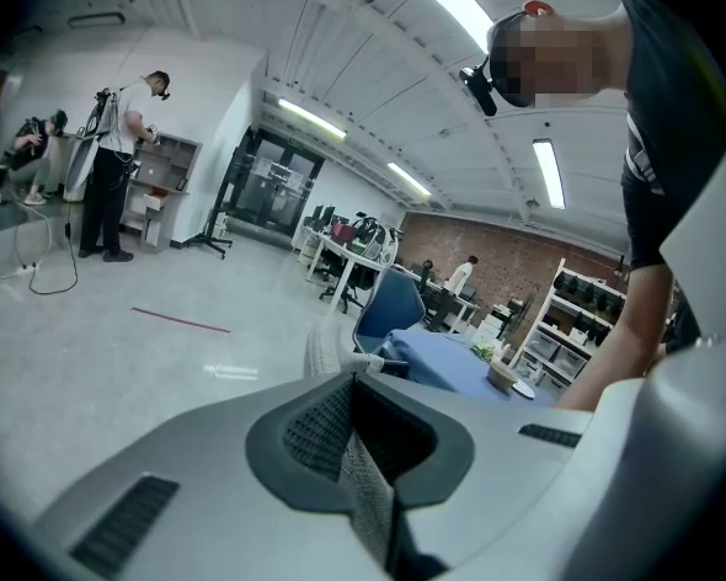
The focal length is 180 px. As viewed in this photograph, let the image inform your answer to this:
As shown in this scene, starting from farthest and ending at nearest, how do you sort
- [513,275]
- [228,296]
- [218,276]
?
[513,275] > [218,276] > [228,296]

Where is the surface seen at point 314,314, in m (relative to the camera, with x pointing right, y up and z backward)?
(-0.534, -0.268, -2.002)

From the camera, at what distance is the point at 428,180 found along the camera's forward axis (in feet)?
12.550

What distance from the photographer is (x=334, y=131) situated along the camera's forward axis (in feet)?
7.980

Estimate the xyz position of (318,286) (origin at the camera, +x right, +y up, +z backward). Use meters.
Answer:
(-0.731, 0.068, -2.968)

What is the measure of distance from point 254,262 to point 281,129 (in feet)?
10.954

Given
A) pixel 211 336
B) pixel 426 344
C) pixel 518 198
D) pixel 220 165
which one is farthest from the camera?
pixel 518 198

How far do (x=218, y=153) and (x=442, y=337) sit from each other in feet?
11.012

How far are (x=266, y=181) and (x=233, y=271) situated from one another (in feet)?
10.834

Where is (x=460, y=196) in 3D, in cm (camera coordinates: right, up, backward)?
(233.2, 218.9, -383.4)

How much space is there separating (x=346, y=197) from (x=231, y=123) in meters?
3.507

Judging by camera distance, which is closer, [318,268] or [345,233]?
[345,233]

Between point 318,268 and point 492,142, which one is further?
point 318,268

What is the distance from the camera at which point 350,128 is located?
8.886 feet

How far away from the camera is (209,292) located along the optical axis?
139.4 cm

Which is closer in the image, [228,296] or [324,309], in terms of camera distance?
[228,296]

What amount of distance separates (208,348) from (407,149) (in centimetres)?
412.4

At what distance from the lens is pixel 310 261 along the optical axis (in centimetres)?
384.8

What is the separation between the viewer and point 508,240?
326.5 centimetres

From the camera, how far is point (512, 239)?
320.4 cm

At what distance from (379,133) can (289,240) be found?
342.8 centimetres

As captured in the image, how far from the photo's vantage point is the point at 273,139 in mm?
3570

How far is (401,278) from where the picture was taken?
1.082 metres
